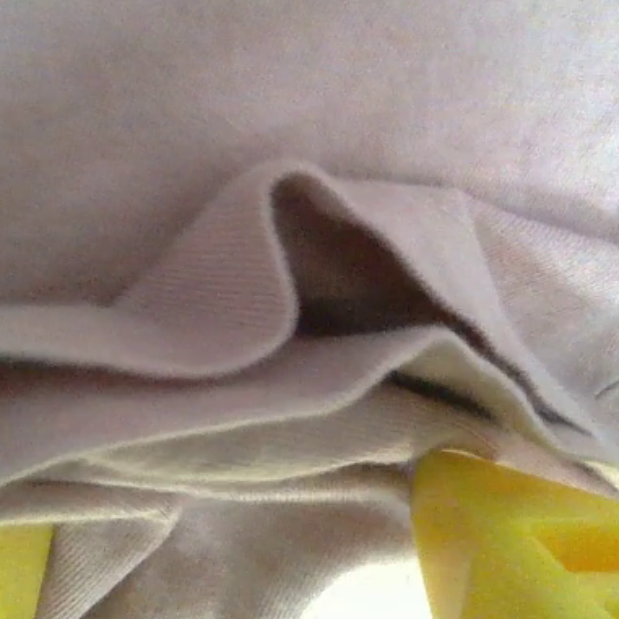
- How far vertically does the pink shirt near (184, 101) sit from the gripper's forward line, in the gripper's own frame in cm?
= 5.3 up
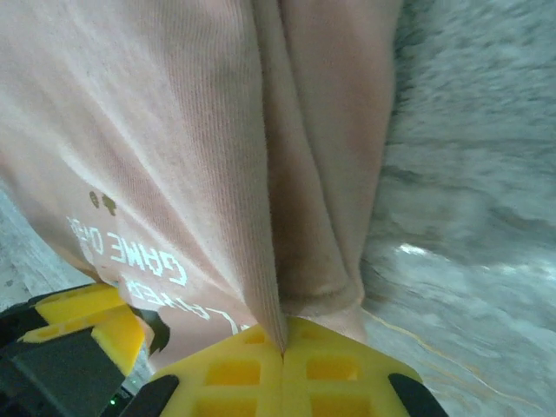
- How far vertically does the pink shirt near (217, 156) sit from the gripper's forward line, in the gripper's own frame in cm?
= 5.1 up
